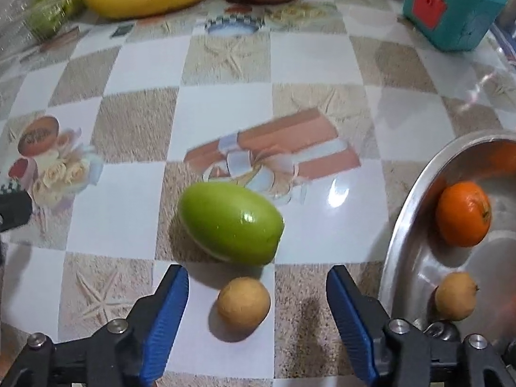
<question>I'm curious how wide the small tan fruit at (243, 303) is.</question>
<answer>about 2.5 cm</answer>
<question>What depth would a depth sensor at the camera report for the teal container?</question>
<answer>about 15.4 cm</answer>
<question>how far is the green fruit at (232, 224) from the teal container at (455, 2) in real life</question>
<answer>about 25.2 cm</answer>
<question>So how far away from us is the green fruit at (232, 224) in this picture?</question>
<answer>about 12.4 cm</answer>
